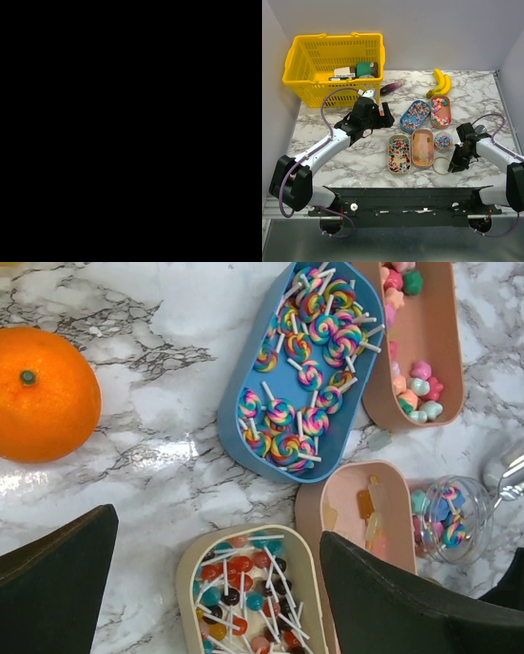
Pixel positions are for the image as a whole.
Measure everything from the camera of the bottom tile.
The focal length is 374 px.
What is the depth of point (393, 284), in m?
0.364
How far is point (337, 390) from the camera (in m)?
0.324
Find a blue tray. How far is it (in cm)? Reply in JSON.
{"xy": [300, 376], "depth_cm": 32.5}
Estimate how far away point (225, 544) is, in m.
0.286
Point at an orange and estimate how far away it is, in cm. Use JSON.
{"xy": [24, 393], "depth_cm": 18.3}
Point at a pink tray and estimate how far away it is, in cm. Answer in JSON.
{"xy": [418, 339], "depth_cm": 39.3}
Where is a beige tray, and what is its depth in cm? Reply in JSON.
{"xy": [257, 623], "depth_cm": 30.7}
